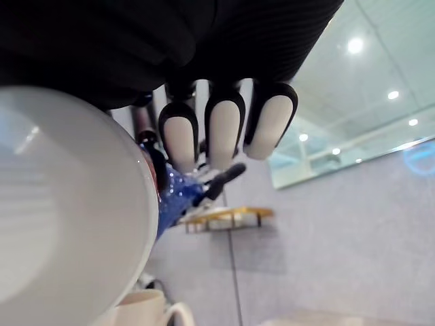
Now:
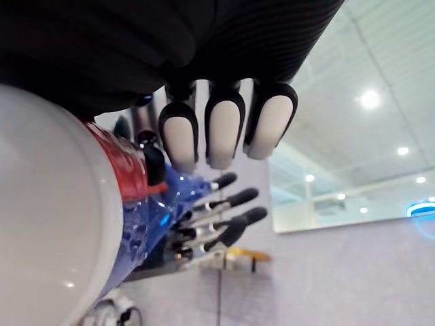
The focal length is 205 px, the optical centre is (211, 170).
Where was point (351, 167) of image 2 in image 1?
[342, 118]
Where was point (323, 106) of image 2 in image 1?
[311, 61]
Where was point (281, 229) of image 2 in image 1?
[280, 184]
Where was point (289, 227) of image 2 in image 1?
[289, 183]
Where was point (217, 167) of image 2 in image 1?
on the gripper
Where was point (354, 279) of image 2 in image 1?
[350, 218]
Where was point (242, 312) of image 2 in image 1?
[254, 263]
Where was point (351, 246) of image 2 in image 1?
[345, 191]
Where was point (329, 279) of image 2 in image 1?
[328, 222]
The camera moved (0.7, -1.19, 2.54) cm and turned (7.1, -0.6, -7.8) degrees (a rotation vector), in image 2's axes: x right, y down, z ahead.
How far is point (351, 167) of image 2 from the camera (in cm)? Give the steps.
Match in image 1: (342, 118)
Lens distortion: small
Without the rotation = (342, 118) rotated by (-7.1, 0.6, 7.8) degrees = (347, 162)
Shift in y = 162 − 167 = -5 px, too small to triangulate
Estimated depth ≈ 44.2 cm
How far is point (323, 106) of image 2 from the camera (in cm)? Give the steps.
Match in image 1: (311, 61)
Lens distortion: small
Without the rotation = (311, 61) rotated by (-7.1, 0.6, 7.8) degrees = (320, 105)
Shift in x = 320 − 323 = -3 px, too small to triangulate
Estimated depth ≈ 54.6 cm
